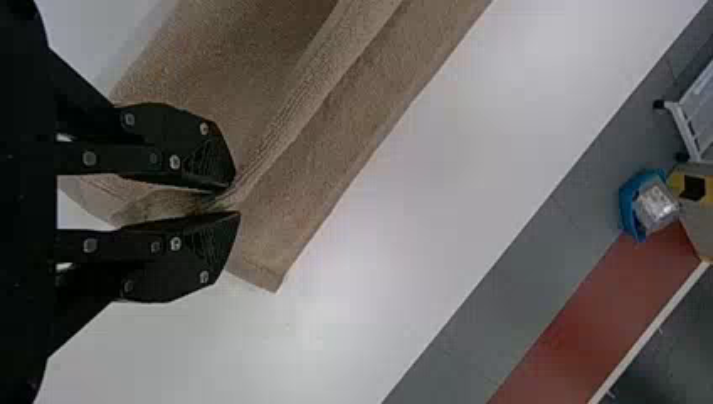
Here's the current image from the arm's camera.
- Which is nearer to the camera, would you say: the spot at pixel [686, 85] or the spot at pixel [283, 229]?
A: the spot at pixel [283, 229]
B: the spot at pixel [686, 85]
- A
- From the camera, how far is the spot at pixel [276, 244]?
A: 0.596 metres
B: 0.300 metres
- B
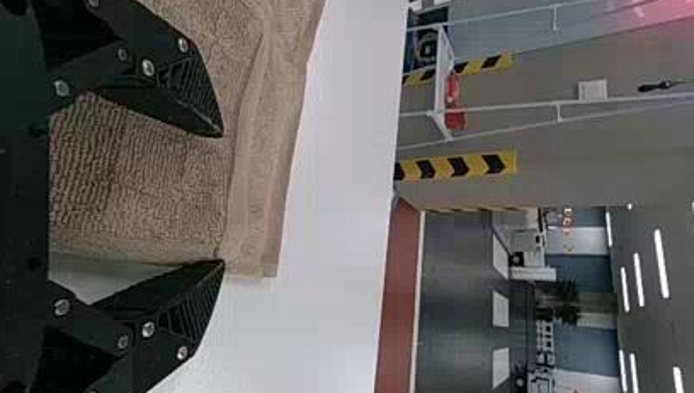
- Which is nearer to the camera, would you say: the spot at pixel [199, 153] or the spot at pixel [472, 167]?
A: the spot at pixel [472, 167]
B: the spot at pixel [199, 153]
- B
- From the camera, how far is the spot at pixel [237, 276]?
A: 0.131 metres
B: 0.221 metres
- B
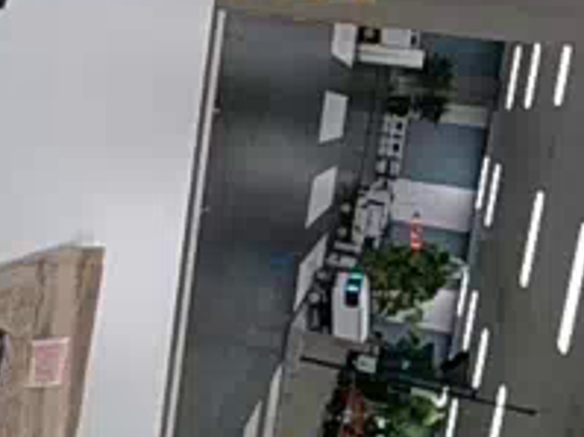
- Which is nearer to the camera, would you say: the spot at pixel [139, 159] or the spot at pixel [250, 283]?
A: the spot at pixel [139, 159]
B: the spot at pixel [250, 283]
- A
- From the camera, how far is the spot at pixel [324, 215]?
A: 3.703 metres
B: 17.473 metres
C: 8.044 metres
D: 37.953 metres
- C
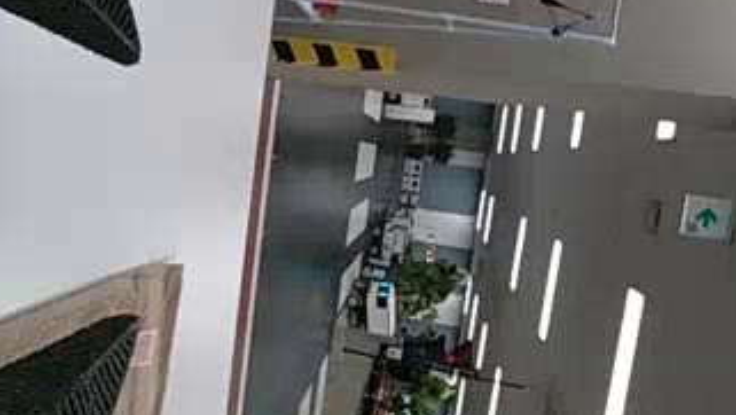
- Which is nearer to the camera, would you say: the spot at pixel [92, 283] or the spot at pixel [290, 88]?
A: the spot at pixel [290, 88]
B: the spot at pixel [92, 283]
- B
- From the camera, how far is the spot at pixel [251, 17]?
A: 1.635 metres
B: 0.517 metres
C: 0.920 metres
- B
